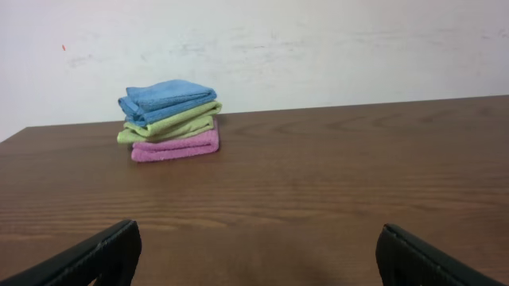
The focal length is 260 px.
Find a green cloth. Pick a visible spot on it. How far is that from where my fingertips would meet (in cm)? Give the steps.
Where the fingertips would meet: at (254, 234), depth ≈ 9.5 cm
Green cloth: at (192, 122), depth ≈ 48.3 cm
Ahead = object depth - fingertip depth = 48.3 - 9.5 = 38.8 cm
Right of the fingertips ≈ -12.0 cm
Down from the fingertips ≈ -7.3 cm
Distance = √(ahead² + right² + down²) = √(38.8² + (-12.0)² + (-7.3)²) = 41.3 cm
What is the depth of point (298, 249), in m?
0.29
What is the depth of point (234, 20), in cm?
57.8
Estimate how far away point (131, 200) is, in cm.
37.6
